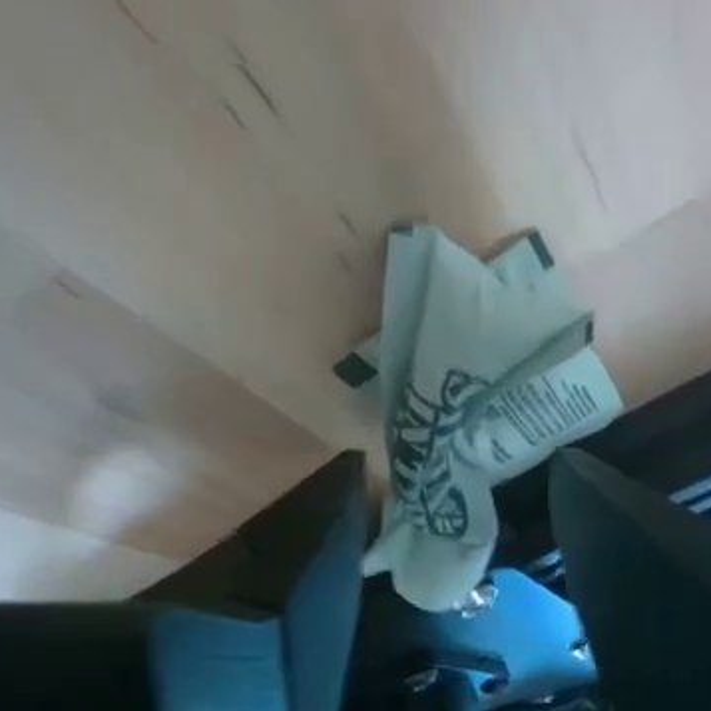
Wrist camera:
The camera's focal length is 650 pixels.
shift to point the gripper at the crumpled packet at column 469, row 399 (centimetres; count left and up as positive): [0.0, 1.5]
